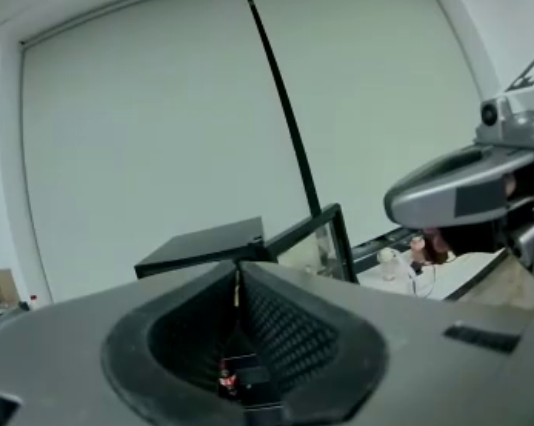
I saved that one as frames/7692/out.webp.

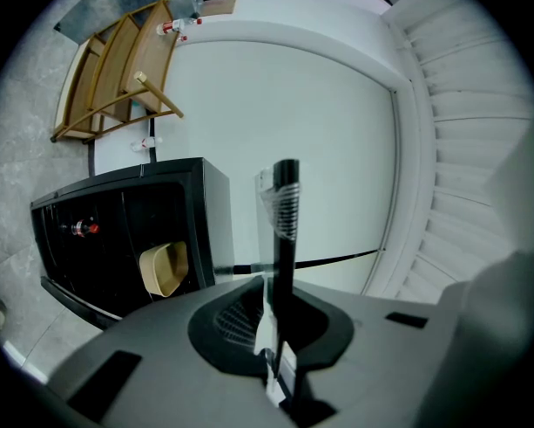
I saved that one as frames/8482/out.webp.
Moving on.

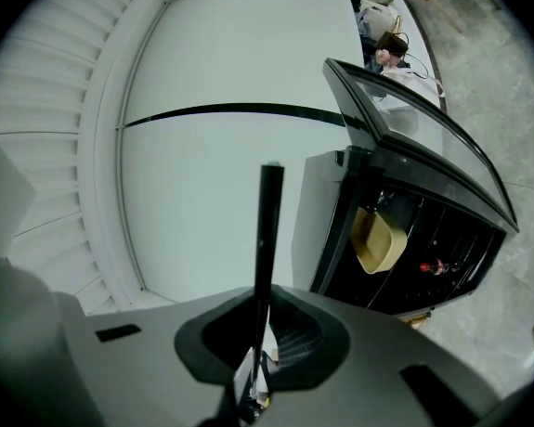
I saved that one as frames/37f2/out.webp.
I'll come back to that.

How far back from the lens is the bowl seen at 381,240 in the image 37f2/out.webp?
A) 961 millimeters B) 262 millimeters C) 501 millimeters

B

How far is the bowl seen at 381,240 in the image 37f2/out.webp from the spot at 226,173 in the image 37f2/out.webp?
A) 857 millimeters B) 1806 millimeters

A

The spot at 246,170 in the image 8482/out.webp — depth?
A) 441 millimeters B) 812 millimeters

B

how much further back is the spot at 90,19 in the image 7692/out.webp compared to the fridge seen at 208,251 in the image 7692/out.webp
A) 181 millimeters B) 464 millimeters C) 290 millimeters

C

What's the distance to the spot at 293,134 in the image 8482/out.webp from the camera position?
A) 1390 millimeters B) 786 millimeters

B

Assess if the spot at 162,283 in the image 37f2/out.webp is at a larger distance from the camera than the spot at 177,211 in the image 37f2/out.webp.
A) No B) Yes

B

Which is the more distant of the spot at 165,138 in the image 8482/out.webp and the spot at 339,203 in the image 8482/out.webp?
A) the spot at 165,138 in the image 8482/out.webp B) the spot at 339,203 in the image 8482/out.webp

B

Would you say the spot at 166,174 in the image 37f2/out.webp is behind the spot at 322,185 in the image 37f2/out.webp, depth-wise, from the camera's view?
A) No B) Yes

B

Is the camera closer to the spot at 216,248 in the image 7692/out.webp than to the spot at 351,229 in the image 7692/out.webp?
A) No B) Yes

B

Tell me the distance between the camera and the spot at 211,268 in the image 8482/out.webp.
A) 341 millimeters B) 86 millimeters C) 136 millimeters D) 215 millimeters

D

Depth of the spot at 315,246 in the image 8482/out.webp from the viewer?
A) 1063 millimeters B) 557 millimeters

A

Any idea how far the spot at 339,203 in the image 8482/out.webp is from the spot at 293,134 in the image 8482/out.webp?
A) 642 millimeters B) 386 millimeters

A

